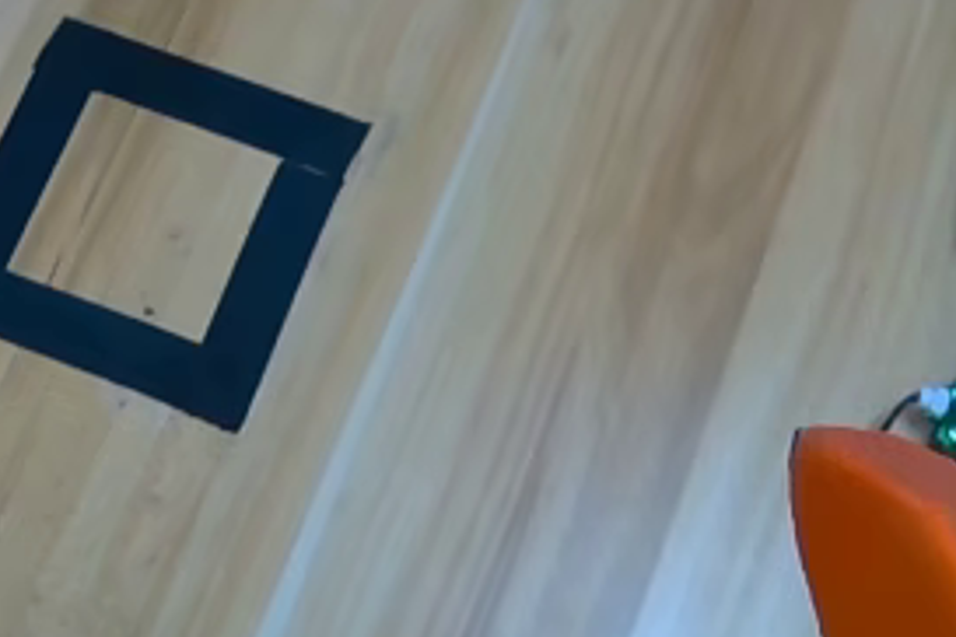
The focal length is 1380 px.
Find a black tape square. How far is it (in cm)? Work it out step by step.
Location: (208, 383)
Edges: (78, 368), (203, 68)
Span in the image = sqrt((203 - 78)^2 + (368 - 68)^2) = 325 px
True span ≈ 10.0 cm
Distance = focal length * true span / span in the image = 1380 * 10.0 / 325 = 42.5 cm
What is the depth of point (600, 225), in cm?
39.4
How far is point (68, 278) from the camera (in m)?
0.399
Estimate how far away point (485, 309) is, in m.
0.389
